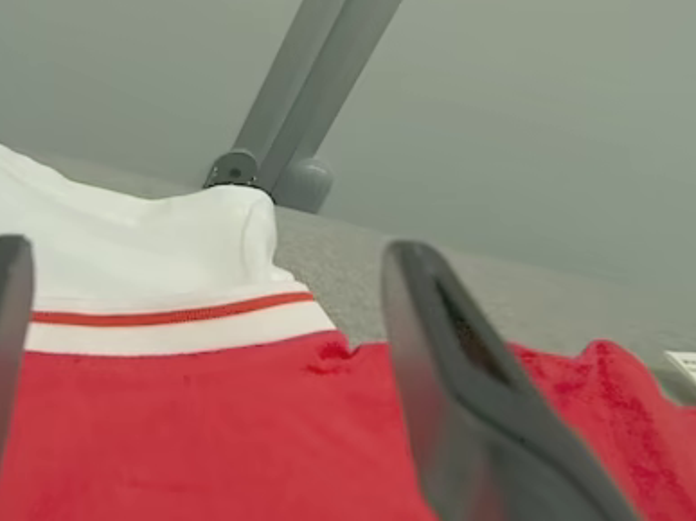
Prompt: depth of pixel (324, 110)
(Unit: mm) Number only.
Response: 670

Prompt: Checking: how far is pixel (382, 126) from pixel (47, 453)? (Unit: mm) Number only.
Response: 536

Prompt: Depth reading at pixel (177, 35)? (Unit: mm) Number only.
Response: 585

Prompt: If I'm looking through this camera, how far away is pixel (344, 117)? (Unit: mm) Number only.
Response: 685

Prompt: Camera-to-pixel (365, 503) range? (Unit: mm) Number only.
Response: 230

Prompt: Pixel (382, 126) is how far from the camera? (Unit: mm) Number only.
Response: 699

